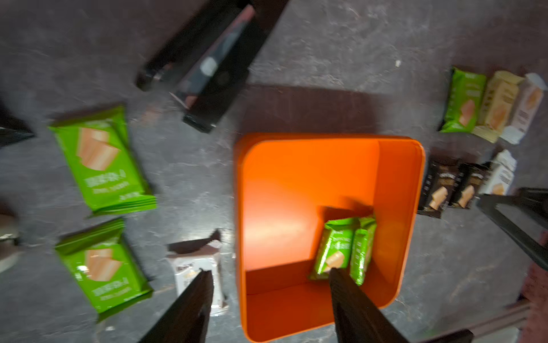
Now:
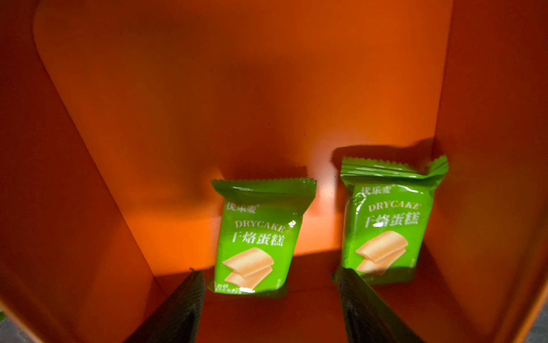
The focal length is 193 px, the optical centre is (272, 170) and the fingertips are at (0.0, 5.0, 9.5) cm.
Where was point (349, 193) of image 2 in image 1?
[327, 232]
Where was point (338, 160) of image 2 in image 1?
[325, 216]
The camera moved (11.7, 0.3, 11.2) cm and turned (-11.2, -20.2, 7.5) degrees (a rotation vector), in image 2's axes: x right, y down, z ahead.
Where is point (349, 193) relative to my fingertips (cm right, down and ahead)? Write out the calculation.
Match in image 1: (327, 232)
Lens distortion: small
Corrected for the turn = (327, 232) rotated by (11.2, 20.2, -7.5) degrees = (415, 186)
Disparity in x = 415 - 349 = 66 px
Pixels from centre = 415 - 272 = 143 px
Depth = (focal length * move right - pixels from centre * move ahead) / disparity = (193 * 11.7 - 143 * 11.2) / 66 = (2258.1 - 1601.6) / 66 = 656.5 / 66 = 9.9 cm
Right of the camera = (x - centre x) * depth / focal length = (349 - 272) * 9.9 / 193 = 3.9 cm
Down from the camera = (y - centre y) * depth / focal length = (193 - 170) * 9.9 / 193 = 1.2 cm
From the fingertips = (right, down, depth) - fingertips = (3.9, 1.2, 9.9) - (0.0, 5.0, 9.5) = (3.9, -3.8, 0.4) cm
Is that point where the fingertips would close? no
